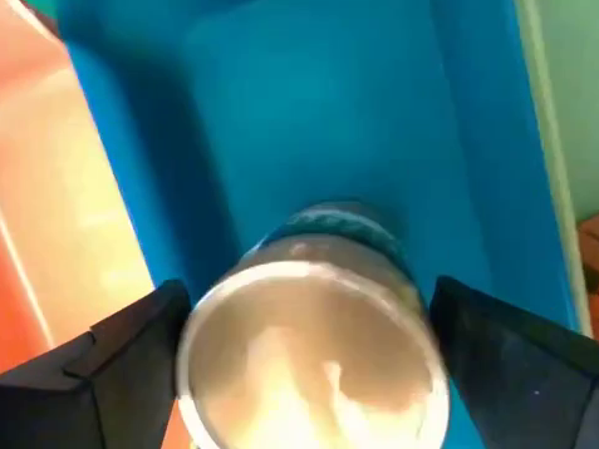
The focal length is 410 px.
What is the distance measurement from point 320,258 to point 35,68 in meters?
0.174

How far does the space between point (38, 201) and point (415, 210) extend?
0.187 metres

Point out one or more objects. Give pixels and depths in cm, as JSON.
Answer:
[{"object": "tan-topped jar", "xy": [305, 350], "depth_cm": 8.0}, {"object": "blue tray", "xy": [344, 112], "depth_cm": 17.6}]

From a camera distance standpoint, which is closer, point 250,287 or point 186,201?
point 250,287

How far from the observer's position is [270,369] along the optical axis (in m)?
0.082

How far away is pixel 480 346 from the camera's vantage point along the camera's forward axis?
0.086 m

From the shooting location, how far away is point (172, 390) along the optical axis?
3.43 inches

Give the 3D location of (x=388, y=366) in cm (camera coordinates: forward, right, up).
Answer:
(7.8, 1.7, -2.7)

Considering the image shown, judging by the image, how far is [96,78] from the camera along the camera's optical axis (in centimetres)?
14.8

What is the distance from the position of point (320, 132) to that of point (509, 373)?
126mm

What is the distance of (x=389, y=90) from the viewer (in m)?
0.170

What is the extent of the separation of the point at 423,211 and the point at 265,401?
12.0cm

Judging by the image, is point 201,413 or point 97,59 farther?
point 97,59

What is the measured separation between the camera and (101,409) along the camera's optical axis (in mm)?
59

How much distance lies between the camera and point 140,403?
0.072 meters

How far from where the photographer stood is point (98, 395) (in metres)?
0.058

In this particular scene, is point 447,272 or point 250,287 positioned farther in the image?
point 447,272

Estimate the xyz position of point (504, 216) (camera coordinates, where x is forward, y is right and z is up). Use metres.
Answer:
(0.142, 0.069, 0.003)
